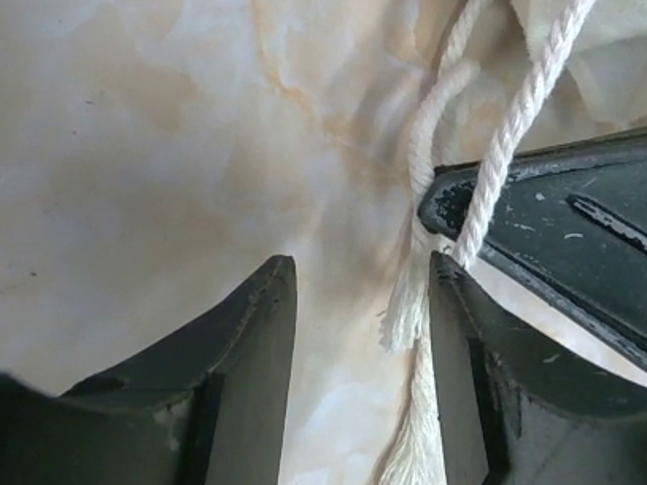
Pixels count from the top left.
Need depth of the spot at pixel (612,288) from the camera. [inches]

5.7

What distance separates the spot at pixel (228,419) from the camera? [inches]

3.1

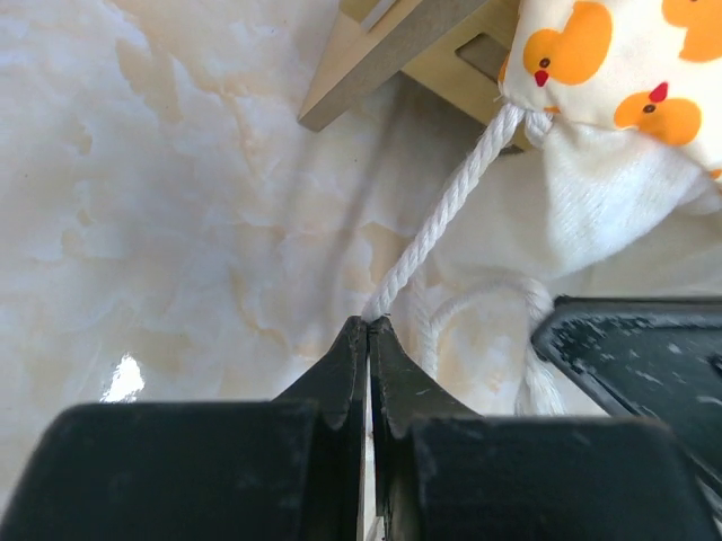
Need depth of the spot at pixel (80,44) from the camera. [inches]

5.5

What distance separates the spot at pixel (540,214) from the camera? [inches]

4.1

